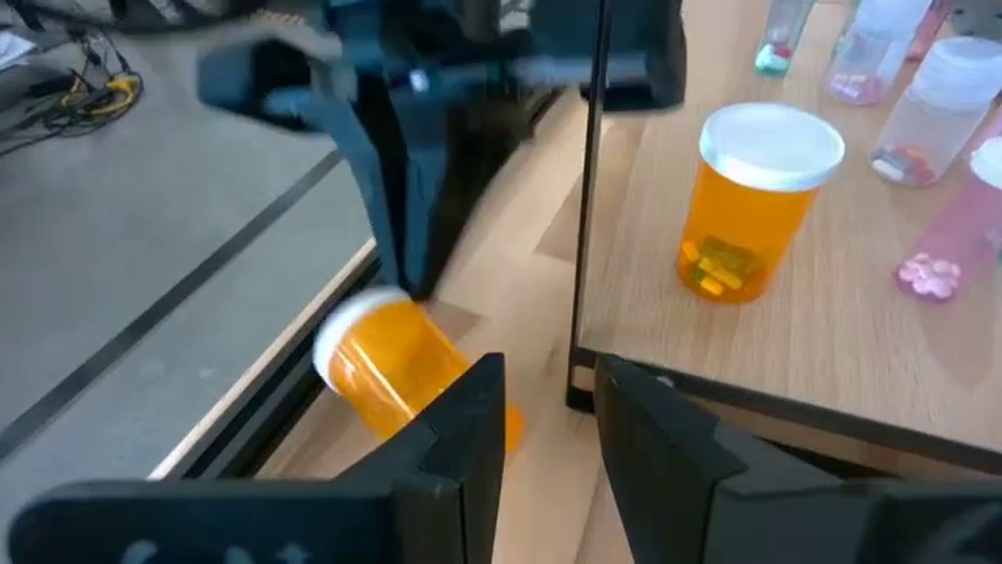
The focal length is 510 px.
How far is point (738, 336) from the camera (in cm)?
19.7
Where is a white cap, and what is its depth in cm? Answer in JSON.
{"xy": [771, 146], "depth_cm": 16.7}
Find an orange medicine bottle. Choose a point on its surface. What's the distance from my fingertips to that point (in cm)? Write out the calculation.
Where the fingertips would meet: pixel (552, 375), depth ~ 11.0 cm
Orange medicine bottle: pixel (387, 361), depth ~ 17.3 cm
Forward = object depth - fingertip depth = 17.3 - 11.0 = 6.3 cm
Right of the fingertips ~ -5.0 cm
Down from the fingertips ~ 0.6 cm
Total distance = sqrt(forward**2 + right**2 + down**2) = sqrt(6.3**2 + (-5.0)**2 + 0.6**2) = 8.1 cm
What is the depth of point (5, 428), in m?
1.13
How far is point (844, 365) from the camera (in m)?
0.19
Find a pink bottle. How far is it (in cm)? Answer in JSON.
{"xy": [958, 248], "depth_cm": 19.2}
